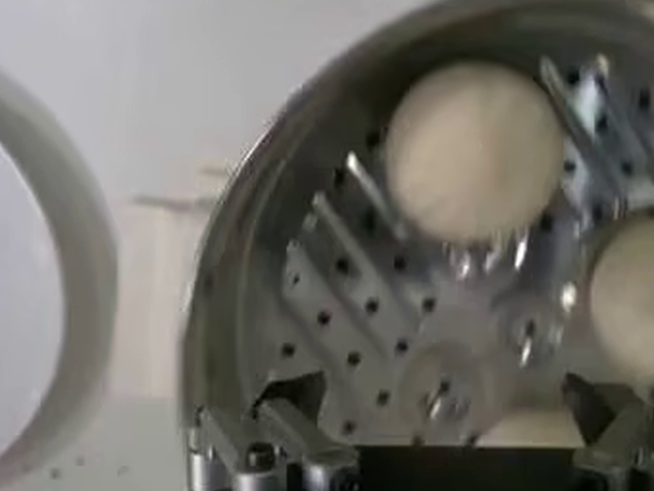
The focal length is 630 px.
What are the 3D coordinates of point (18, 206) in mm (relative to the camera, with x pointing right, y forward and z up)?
(-199, 443, 25)

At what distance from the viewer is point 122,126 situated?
44.4 cm

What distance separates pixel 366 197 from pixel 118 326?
0.847ft

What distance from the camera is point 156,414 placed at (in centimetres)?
48.6

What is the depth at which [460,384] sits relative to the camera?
305 mm

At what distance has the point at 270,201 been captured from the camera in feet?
0.948

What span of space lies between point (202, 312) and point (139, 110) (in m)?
0.247

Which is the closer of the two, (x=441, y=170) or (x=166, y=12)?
(x=441, y=170)

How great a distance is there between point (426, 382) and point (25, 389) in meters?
0.303

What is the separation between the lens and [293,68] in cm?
42.7

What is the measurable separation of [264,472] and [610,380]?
21.8 cm

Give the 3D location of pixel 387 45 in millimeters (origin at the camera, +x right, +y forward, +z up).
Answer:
(21, 216, 69)

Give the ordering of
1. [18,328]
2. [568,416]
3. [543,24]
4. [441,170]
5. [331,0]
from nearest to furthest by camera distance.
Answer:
[441,170], [543,24], [568,416], [331,0], [18,328]

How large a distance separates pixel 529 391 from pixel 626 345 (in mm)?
57

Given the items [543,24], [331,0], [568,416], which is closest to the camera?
[543,24]

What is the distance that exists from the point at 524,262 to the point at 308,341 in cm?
11.0

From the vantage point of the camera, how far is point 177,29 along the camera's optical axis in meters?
0.428

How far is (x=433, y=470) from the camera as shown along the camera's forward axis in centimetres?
15.3

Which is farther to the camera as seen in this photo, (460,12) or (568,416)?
(568,416)

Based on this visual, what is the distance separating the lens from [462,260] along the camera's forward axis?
292 millimetres

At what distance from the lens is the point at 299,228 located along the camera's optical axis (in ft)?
0.975

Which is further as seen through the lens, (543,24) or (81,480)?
(81,480)

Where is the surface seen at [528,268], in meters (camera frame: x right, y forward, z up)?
(0.096, 0.291, -0.011)
